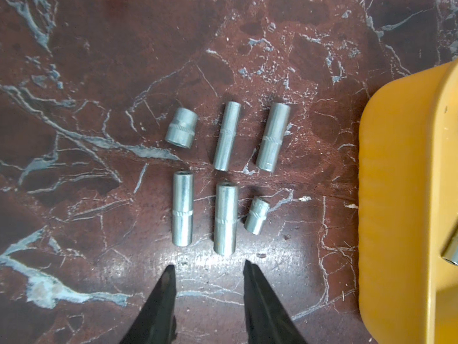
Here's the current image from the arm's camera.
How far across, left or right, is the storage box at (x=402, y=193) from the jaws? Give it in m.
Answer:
right by 0.129
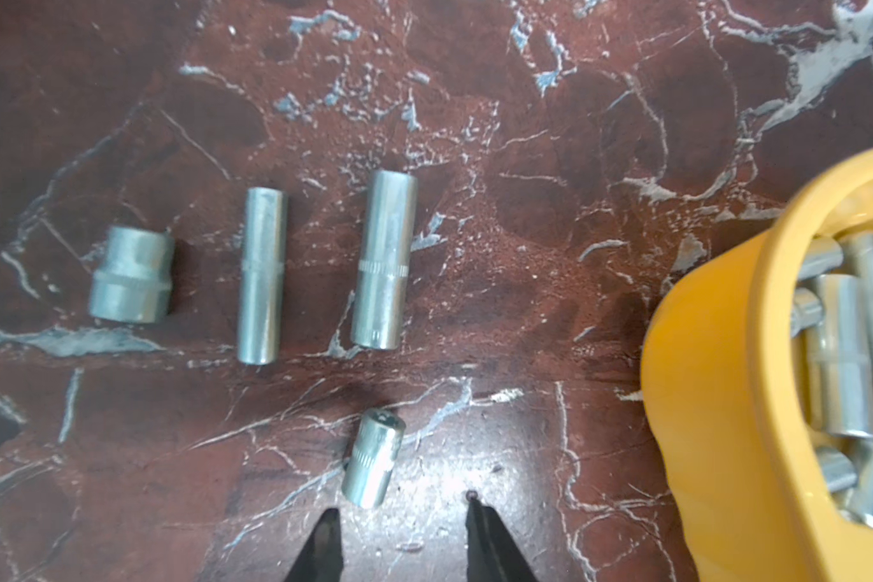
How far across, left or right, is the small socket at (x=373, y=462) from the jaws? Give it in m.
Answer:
left by 0.010
